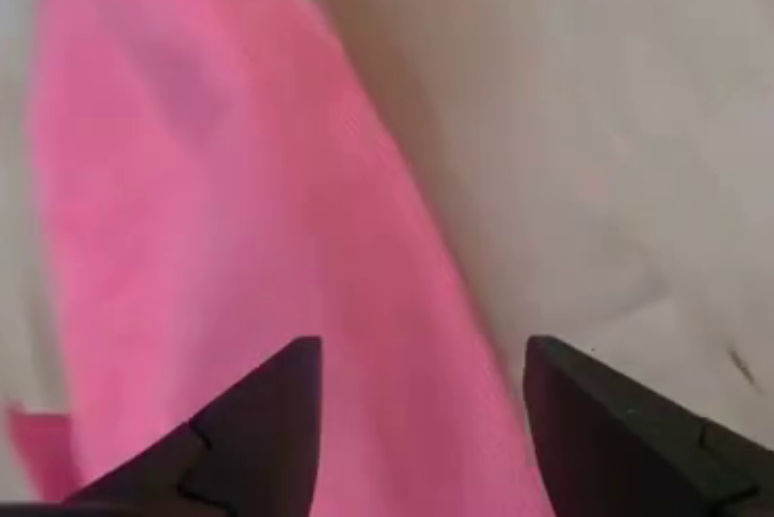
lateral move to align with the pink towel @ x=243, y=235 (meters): left by 0.045
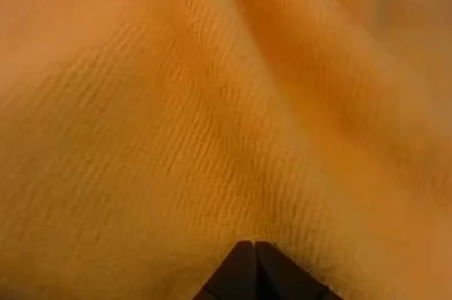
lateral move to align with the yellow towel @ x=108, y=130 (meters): left by 0.043
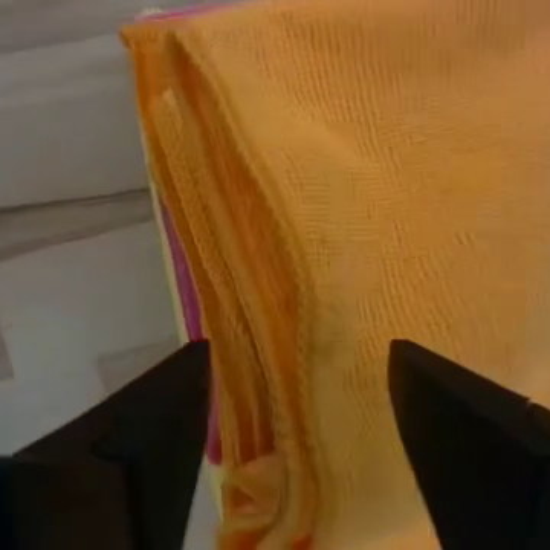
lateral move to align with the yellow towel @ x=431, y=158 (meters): right by 0.043
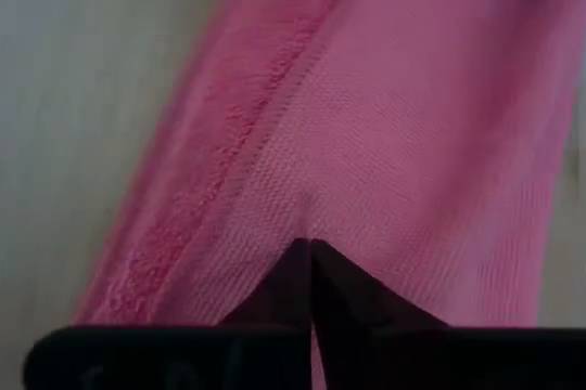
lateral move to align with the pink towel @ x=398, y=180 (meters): right by 0.029
